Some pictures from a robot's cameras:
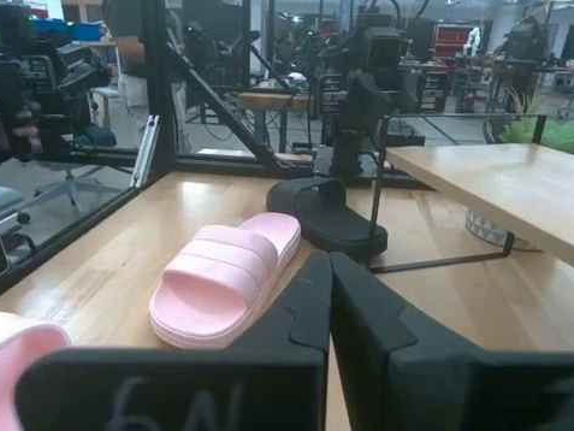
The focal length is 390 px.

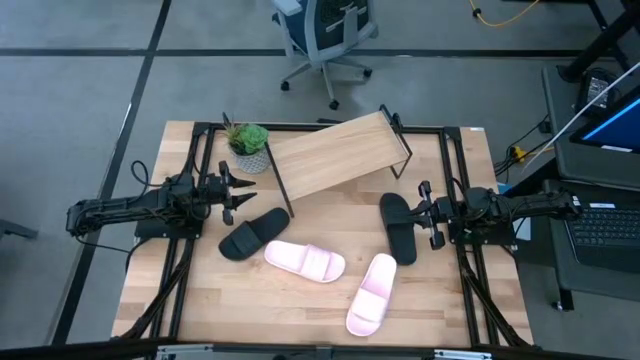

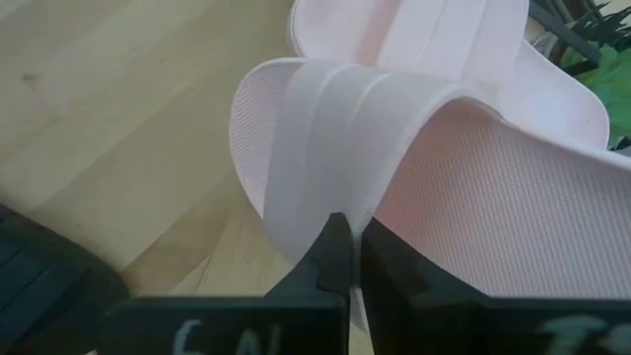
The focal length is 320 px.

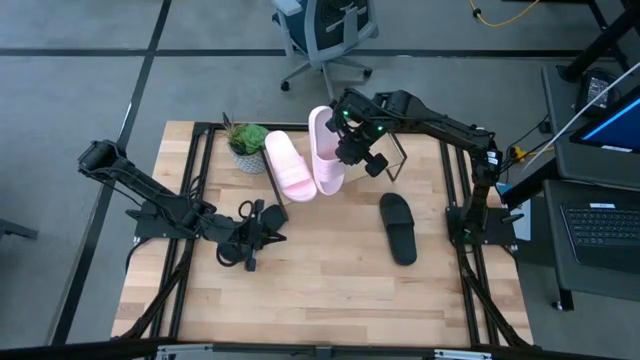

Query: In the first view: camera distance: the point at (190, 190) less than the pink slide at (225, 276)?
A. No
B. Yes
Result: A
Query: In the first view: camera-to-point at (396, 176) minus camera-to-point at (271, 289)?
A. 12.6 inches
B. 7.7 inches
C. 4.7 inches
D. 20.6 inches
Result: A
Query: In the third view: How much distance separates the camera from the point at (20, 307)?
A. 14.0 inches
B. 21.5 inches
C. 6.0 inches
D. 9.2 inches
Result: D
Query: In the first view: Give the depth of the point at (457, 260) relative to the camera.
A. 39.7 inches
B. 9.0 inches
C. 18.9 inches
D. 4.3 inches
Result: C
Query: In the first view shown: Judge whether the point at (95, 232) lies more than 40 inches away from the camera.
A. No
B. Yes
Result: A
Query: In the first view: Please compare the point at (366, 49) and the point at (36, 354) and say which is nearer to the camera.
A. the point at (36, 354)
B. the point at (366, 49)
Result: A
